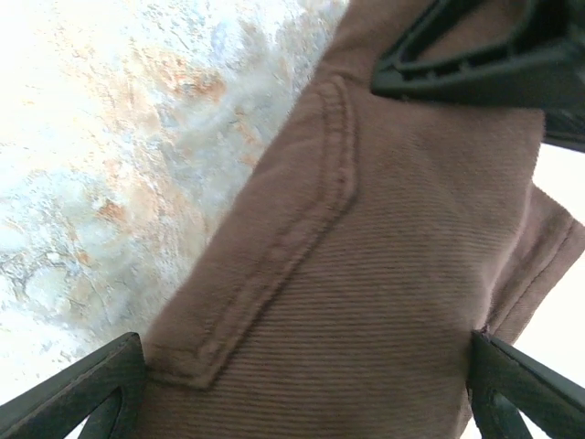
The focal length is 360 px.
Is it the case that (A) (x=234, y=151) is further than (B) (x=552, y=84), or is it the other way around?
(A) (x=234, y=151)

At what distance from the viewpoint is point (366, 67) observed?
0.425 feet

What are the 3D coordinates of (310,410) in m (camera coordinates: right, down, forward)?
(0.003, 0.043, 0.081)

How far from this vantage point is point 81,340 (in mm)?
127

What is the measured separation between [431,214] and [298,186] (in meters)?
0.038

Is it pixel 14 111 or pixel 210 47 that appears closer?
pixel 14 111

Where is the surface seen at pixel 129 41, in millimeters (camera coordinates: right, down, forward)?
(-61, -66, 131)

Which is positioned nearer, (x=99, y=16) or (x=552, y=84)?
(x=552, y=84)

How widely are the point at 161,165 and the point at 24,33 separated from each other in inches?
2.27

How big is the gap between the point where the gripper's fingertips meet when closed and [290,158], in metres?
0.059

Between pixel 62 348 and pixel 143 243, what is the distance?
0.045 metres

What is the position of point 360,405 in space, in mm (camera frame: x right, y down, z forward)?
(15, 42, 82)

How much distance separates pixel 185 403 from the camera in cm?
8.7

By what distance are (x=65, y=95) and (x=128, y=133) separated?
22 millimetres

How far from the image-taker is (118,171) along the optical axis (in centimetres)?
13.1

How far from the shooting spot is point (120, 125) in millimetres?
130

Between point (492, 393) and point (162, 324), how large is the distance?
86mm

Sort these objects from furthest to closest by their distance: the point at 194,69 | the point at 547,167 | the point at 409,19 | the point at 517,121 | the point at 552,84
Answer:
the point at 547,167
the point at 194,69
the point at 409,19
the point at 517,121
the point at 552,84

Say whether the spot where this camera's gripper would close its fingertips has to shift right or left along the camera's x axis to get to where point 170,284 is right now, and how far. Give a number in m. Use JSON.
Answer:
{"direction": "left", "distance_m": 0.052}

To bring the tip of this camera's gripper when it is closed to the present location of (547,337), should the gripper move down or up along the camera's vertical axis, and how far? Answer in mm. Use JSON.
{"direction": "down", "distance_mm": 73}

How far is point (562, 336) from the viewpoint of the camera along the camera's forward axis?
1.132 feet

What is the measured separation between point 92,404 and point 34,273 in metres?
0.068

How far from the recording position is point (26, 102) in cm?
11.5

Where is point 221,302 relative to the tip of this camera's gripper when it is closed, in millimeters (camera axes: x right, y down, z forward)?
(-22, -13, 1)

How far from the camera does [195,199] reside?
14.7cm

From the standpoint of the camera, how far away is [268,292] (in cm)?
9.3

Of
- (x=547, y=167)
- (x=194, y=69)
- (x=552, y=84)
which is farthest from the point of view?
(x=547, y=167)
